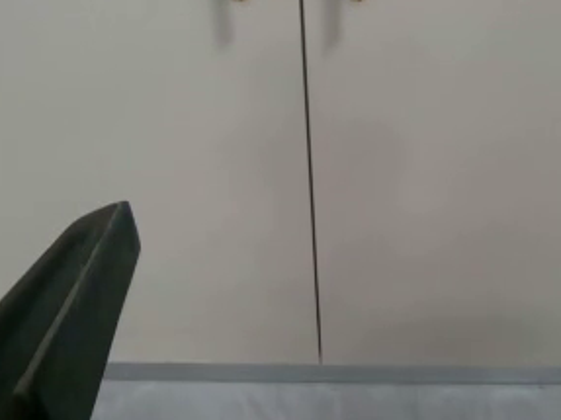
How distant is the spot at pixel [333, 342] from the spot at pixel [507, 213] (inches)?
Roughly 10.0 inches in a straight line.
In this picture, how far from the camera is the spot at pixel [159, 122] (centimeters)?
Depth: 54.4 centimeters.
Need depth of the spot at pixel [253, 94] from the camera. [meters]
0.520 meters from the camera.
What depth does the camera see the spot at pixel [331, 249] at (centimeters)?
62.3 centimeters, roughly.
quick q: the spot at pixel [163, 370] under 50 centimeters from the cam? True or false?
false
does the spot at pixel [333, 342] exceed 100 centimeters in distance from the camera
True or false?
false
